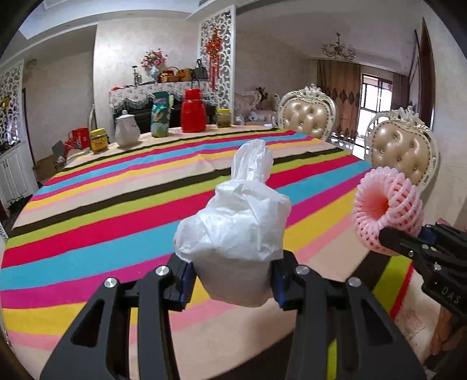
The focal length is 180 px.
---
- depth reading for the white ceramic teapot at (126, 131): 65.6 centimeters
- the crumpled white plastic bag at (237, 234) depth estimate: 7.9 centimeters
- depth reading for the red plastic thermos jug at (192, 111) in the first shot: 84.9 centimeters
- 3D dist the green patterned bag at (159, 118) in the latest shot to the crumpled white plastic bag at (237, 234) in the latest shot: 88.0 centimeters
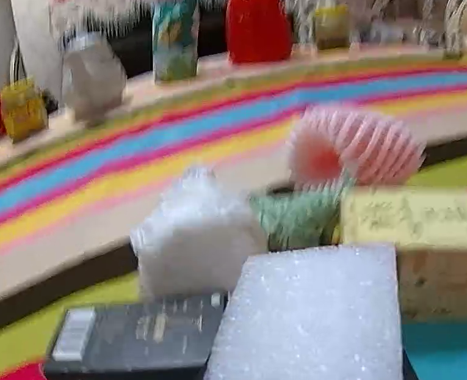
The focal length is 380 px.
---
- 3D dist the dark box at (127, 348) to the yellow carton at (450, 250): 14.3 centimeters
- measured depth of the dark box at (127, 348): 13.8 centimeters
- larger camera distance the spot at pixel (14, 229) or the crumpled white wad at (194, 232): the spot at pixel (14, 229)
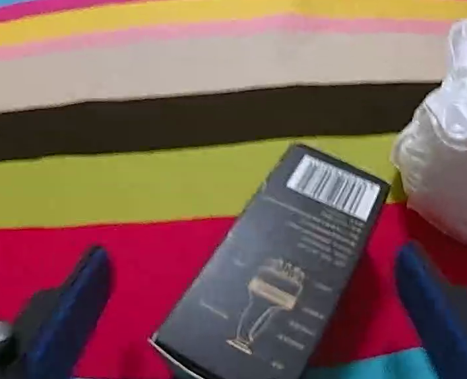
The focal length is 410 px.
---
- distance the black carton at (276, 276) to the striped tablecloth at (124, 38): 22.5 centimeters
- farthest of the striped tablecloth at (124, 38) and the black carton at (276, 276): the striped tablecloth
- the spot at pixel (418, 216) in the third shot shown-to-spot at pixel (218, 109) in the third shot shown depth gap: 4.8 centimeters
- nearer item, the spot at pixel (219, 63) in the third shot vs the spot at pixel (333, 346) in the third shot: the spot at pixel (333, 346) in the third shot
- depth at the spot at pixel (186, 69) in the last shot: 24.1 centimeters
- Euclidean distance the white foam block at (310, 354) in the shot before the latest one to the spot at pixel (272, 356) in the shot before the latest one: 1.0 centimeters
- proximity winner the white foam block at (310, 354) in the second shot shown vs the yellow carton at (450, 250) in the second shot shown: the white foam block
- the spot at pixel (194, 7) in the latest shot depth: 29.6 centimeters
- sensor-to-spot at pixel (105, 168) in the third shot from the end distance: 49.4 centimeters
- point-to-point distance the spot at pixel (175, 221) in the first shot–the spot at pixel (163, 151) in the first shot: 41.5 centimeters
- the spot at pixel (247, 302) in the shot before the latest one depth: 11.2 centimeters
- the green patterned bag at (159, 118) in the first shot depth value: 78.5 centimeters
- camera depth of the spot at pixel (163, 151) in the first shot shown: 61.9 centimeters
